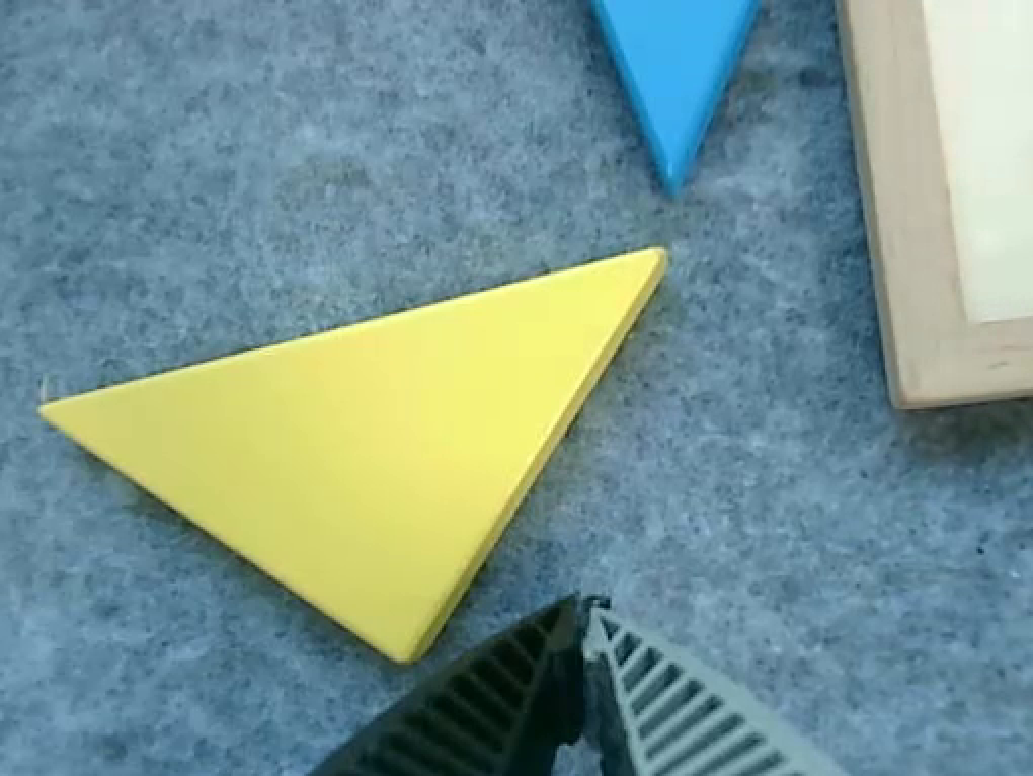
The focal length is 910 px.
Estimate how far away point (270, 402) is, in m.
0.126
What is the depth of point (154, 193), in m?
0.139
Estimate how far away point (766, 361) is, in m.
0.128
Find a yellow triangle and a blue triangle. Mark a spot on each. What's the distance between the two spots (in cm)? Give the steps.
Yellow triangle: pixel (361, 456), depth ≈ 12.4 cm
Blue triangle: pixel (677, 49), depth ≈ 12.3 cm
Gap in the image plane ≈ 6.9 cm
Depth gap = 12.4 - 12.3 = 0.1 cm
Total distance = √(gap in the image plane² + depth gap²) = √(6.9² + 0.1²) = 6.9 cm
